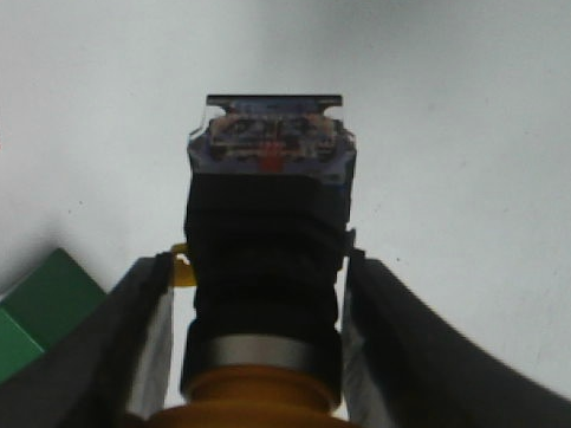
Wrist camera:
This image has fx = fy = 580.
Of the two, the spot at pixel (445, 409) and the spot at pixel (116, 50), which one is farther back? The spot at pixel (116, 50)
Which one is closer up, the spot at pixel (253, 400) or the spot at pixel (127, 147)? The spot at pixel (253, 400)
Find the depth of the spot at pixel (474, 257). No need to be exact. 25 cm
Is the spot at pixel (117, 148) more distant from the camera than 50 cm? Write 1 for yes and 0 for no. 0
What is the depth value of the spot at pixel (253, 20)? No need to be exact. 22 cm
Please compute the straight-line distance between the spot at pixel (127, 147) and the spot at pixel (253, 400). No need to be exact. 18 cm
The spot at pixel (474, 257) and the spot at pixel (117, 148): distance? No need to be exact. 16 cm
